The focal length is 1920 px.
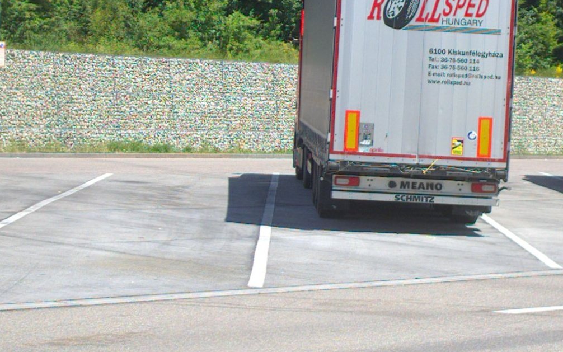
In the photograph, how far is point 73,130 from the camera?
50.2m

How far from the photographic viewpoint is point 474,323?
15431 mm

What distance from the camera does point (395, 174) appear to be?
92.0ft

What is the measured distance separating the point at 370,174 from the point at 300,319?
13138mm

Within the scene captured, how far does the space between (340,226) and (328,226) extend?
0.60 ft

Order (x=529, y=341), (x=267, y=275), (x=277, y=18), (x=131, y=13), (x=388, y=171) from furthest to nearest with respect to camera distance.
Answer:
(x=277, y=18), (x=131, y=13), (x=388, y=171), (x=267, y=275), (x=529, y=341)

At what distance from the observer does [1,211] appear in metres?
27.2

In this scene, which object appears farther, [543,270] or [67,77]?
[67,77]

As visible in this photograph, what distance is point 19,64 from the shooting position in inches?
1894

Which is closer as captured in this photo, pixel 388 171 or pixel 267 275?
pixel 267 275

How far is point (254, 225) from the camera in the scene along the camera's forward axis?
2706 centimetres

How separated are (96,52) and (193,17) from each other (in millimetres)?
5743

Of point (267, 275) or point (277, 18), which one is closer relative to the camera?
point (267, 275)

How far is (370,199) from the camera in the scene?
2955cm

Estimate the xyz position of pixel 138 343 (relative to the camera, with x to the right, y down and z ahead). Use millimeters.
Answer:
(-1021, 1185, 13694)

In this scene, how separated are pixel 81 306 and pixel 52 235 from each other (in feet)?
22.8

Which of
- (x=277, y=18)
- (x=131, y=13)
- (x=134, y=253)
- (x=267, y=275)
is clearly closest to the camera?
(x=267, y=275)

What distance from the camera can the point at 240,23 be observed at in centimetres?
5824

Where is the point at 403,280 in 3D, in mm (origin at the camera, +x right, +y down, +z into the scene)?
(1301, 1107, 20485)

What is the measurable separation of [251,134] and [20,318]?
39.2m

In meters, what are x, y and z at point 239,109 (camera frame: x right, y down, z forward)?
(-1.20, -1.86, 54.43)

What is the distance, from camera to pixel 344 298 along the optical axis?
1783 cm

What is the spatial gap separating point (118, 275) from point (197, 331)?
16.2ft
